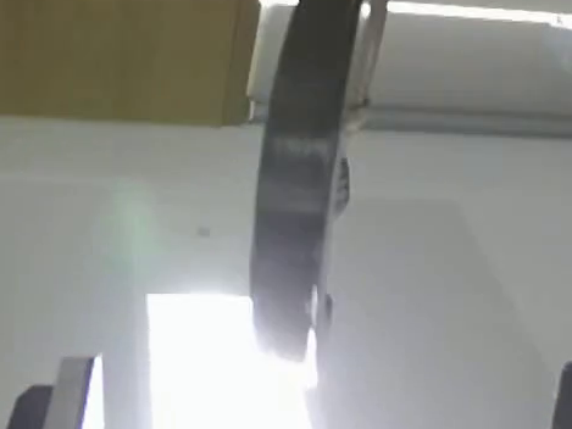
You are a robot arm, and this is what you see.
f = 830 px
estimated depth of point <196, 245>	144 centimeters
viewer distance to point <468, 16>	278 centimeters
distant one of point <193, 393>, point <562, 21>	point <562, 21>
